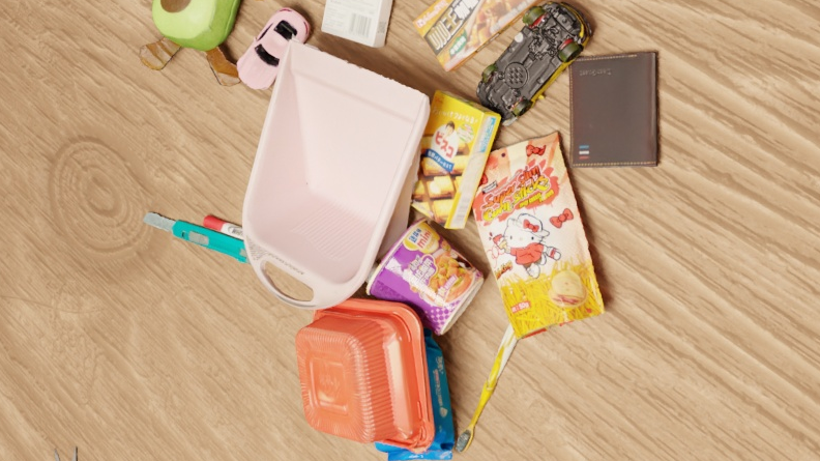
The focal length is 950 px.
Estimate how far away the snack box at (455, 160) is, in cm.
108.8
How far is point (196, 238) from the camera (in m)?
1.290
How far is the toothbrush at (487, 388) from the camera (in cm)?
108.1
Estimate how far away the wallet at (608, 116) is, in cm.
102.0
